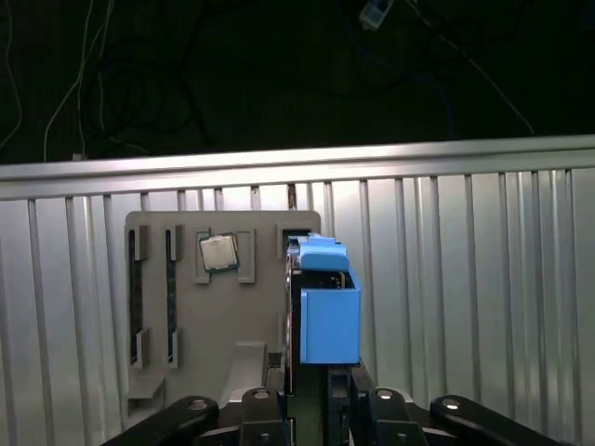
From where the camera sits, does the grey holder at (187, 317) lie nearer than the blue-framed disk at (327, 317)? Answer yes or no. no
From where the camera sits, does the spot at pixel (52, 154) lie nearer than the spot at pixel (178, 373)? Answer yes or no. no
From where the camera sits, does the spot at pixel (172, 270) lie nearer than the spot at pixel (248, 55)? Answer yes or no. yes
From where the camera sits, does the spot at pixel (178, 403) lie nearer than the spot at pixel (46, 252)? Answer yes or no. yes
